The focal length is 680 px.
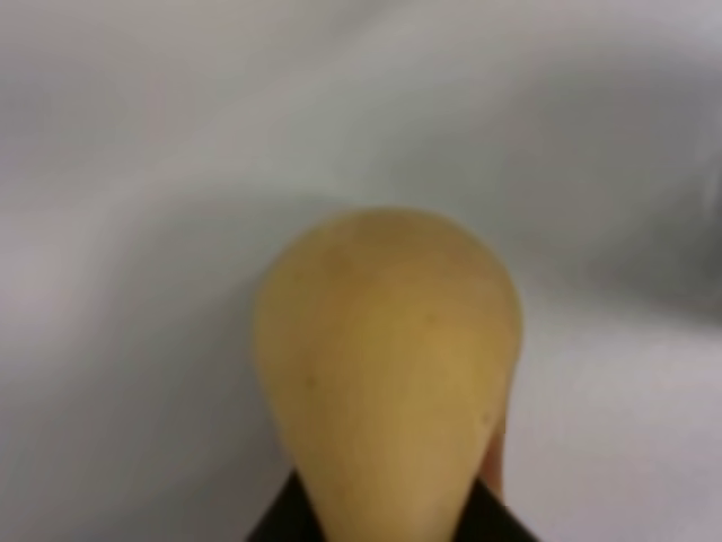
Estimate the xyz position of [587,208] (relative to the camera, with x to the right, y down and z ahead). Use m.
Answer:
(0.041, -0.011, 0.126)

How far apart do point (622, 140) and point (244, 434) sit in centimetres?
8.6

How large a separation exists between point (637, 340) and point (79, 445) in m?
0.101

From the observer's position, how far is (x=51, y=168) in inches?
4.57

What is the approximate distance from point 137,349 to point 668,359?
0.317 feet

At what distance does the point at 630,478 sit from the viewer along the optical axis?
12.9cm

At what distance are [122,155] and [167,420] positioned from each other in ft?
0.151

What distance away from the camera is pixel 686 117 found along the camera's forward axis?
0.127 meters

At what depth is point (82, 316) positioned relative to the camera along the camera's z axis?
0.118 m

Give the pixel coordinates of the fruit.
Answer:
(389, 361)

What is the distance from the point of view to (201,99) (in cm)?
11.5

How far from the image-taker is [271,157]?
11.7 centimetres

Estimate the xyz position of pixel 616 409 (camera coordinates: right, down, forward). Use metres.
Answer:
(0.048, 0.026, 0.128)

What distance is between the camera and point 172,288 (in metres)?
0.119

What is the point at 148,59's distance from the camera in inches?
4.50
